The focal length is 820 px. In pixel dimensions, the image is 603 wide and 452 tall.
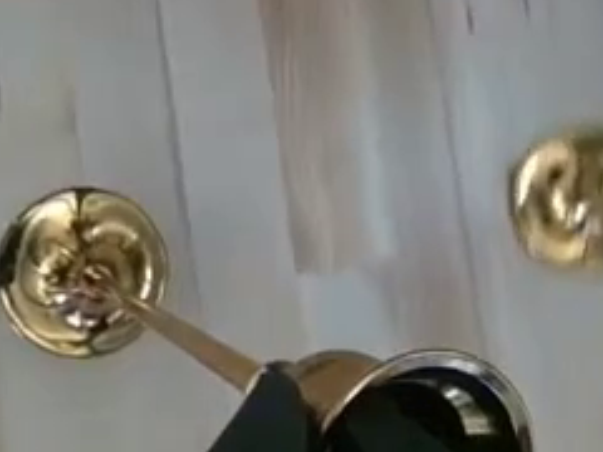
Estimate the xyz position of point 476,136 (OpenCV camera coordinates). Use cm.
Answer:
(7.7, -3.9, 37.6)

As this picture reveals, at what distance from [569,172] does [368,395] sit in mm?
304

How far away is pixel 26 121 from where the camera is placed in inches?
13.99

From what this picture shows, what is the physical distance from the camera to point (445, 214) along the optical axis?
371mm

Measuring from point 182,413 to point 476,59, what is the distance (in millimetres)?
206

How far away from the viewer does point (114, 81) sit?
36.1cm

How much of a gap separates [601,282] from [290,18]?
184mm

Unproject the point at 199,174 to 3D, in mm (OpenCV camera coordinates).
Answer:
(-46, -22, 361)

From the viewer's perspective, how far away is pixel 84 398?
0.348 m

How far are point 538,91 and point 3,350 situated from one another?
26.6cm

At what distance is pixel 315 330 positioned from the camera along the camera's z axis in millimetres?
361

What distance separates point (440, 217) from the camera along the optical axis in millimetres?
371

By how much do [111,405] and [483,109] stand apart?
0.212 meters

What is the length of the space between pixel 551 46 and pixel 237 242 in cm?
16.8

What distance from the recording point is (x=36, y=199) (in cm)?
35.2

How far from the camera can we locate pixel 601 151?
1.246ft

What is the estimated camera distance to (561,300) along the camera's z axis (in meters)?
0.374

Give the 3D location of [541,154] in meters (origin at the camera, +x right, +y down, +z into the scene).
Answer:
(0.107, -0.031, 0.377)
